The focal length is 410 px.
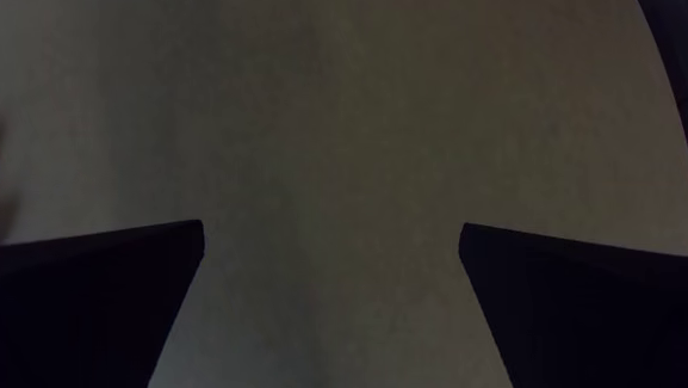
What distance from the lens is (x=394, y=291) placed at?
238mm

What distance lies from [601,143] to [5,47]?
1.553 feet

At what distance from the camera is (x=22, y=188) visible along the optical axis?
230mm

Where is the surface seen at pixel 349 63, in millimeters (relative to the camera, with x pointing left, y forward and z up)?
(-4, 248, 81)

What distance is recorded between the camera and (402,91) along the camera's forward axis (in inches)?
9.75

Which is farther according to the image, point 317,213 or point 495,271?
point 317,213

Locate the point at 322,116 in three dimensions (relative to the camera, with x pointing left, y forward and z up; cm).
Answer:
(1.3, 24.4, 4.7)

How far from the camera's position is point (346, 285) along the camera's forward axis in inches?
9.34

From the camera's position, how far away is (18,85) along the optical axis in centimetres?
23.5

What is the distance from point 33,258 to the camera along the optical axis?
0.164 feet

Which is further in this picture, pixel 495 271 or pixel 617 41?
pixel 617 41

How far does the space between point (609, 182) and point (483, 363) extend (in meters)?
0.152

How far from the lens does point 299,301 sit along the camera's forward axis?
9.26 inches

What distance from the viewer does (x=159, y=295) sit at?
84 mm

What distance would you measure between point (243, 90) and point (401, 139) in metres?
0.102

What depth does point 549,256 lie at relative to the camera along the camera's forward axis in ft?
0.235

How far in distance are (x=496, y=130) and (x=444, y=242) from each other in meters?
0.079

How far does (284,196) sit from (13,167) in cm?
20.8

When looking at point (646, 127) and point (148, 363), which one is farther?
point (646, 127)

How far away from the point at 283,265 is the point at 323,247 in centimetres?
2.6

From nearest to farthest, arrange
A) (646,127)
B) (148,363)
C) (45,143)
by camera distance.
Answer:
1. (148,363)
2. (45,143)
3. (646,127)

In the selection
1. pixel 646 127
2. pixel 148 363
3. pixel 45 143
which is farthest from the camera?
pixel 646 127

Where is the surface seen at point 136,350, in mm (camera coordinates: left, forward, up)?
(43, 75, -35)
